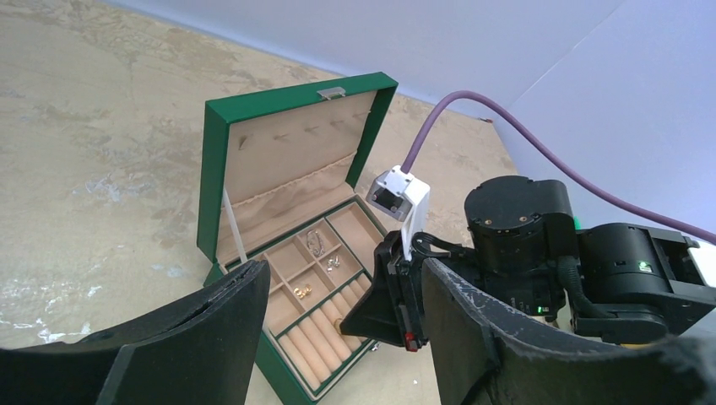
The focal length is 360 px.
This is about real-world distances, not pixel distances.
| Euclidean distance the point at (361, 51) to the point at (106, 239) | 23.7 in |
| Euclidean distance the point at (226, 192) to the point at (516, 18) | 30.2 in |
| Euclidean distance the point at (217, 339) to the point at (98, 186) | 16.1 in |
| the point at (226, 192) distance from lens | 13.2 in |
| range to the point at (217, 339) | 3.7 in |
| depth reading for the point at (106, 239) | 14.9 in |
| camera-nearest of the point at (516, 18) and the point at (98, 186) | The point at (98, 186) |
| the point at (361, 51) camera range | 30.5 in |
